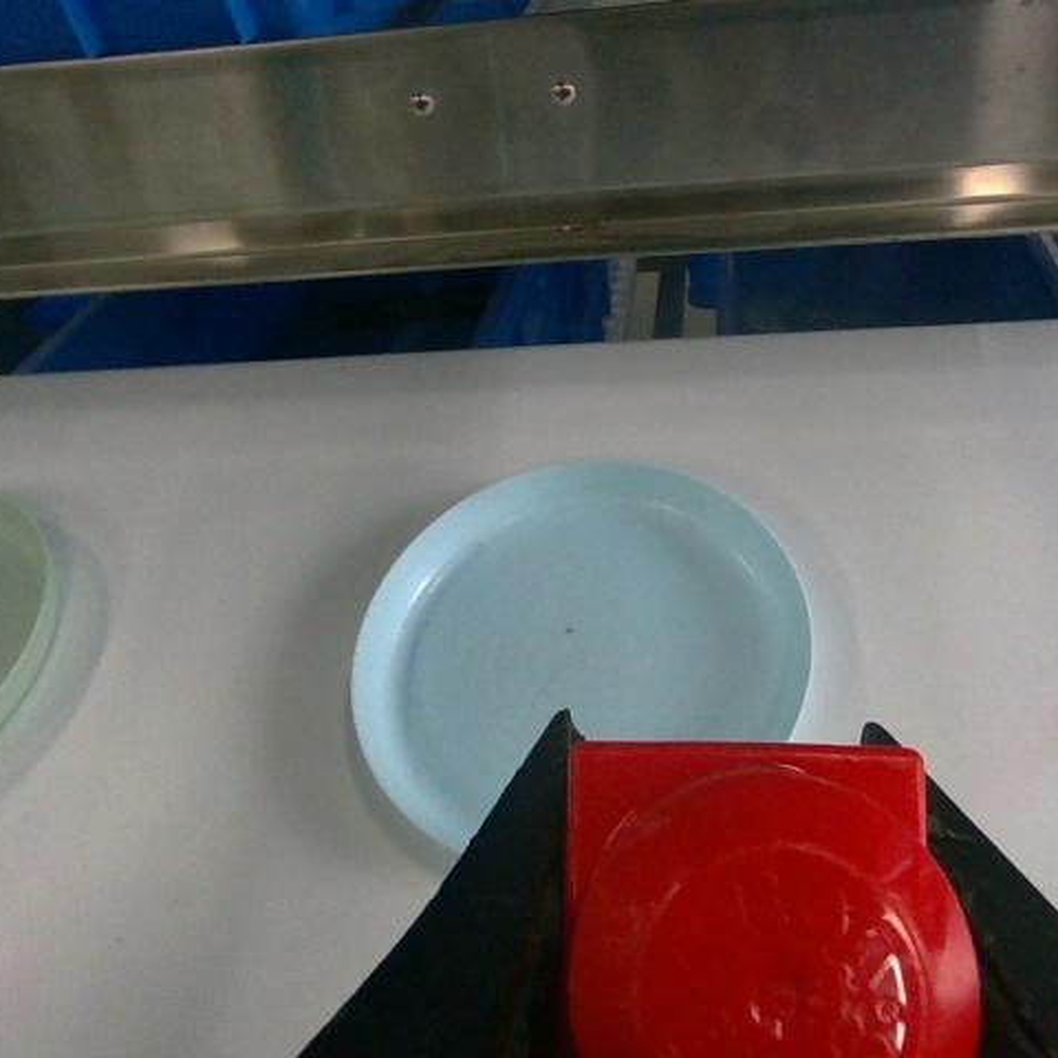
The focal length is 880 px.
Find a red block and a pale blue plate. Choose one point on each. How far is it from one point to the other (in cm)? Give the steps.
Red block: at (763, 904), depth ≈ 6.1 cm
Pale blue plate: at (576, 640), depth ≈ 36.3 cm
Difference in the image plane ≈ 3.5 cm
Depth difference = 36.3 - 6.1 = 30.2 cm
Distance = sqrt(difference in the image plane^2 + depth difference^2) = sqrt(3.5^2 + 30.2^2) = 30.4 cm
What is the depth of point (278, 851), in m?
0.326
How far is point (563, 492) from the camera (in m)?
0.399
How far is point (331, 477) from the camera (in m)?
0.438
